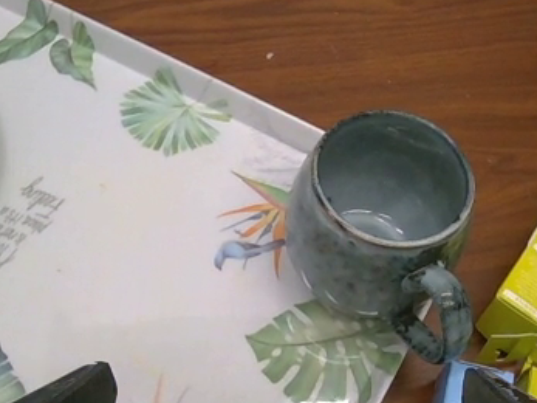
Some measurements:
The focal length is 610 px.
Suppose a robot drags the grey mug a little to the left. Relative to the image, is that away from the centre or toward the centre? Answer: Toward the centre.
Of two statements, 'the grey mug is left of the centre' and 'the grey mug is right of the centre', which is false, the first or the second? Answer: The first.
